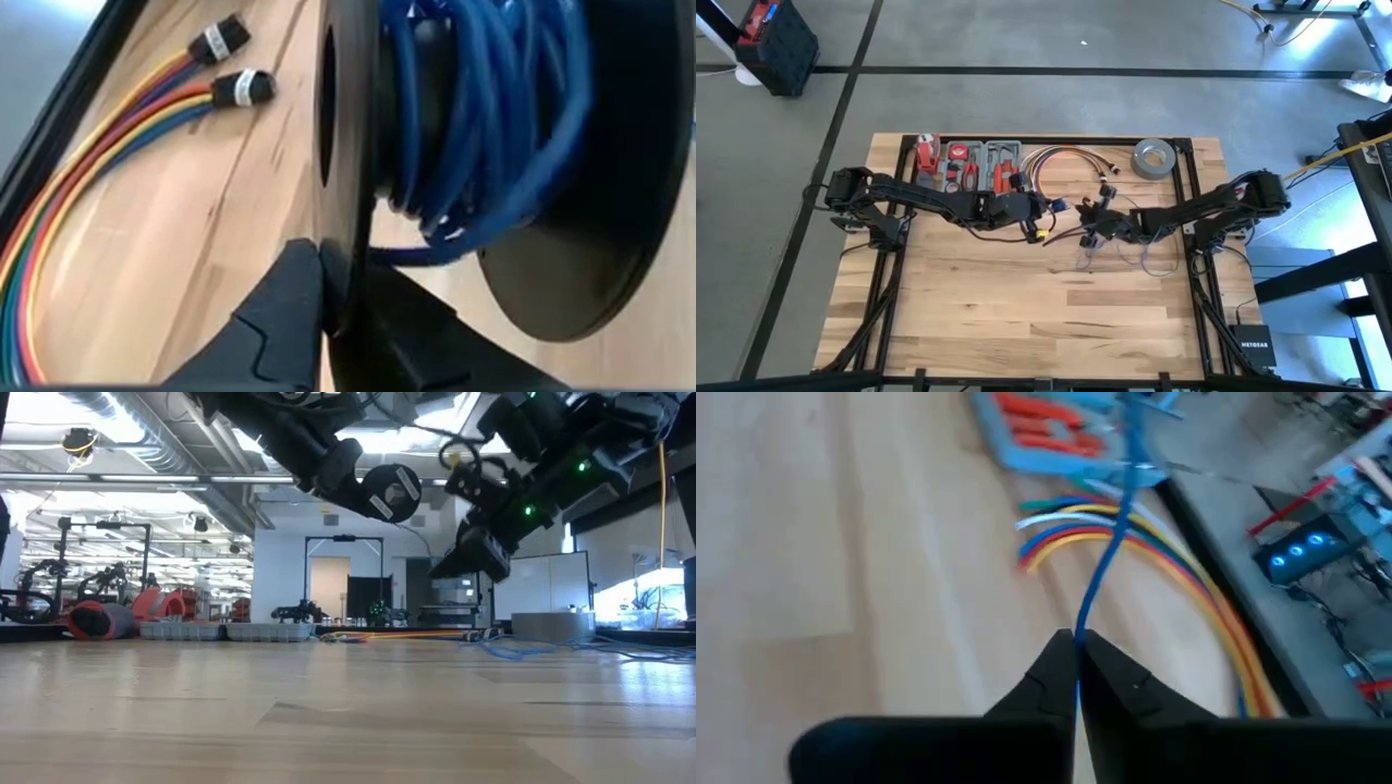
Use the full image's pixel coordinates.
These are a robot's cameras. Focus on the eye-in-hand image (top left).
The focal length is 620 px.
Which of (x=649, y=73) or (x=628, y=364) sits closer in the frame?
(x=649, y=73)

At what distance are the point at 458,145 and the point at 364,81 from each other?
0.080 ft

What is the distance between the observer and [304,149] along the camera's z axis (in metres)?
0.347

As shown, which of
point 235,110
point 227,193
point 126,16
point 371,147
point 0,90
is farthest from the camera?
point 0,90

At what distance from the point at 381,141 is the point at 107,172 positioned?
0.330m

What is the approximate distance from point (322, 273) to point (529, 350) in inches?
7.52

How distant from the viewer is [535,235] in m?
0.114

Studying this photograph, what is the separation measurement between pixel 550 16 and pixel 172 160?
1.002 ft

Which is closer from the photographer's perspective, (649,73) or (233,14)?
(649,73)

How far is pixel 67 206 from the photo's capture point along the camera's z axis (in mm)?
371

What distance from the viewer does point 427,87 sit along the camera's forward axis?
97 mm

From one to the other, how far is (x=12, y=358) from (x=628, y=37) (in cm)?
33.5

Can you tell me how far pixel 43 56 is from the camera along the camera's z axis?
198.2 centimetres

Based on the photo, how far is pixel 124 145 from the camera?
0.384 meters

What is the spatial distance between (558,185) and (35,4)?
2.562 meters

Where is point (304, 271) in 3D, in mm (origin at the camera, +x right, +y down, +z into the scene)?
(-6, 11, 89)

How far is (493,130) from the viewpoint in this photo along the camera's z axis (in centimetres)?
9.5

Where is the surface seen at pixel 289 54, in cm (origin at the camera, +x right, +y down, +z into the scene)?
(-3.8, -9.2, 39.5)

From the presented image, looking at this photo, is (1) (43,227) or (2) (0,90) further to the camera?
(2) (0,90)

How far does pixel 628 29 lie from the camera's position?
0.307 feet

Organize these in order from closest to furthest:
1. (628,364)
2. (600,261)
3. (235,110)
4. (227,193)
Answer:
(600,261)
(628,364)
(227,193)
(235,110)

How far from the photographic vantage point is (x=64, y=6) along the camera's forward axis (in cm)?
213.3

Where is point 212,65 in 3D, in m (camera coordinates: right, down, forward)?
(-0.093, -0.089, 0.407)
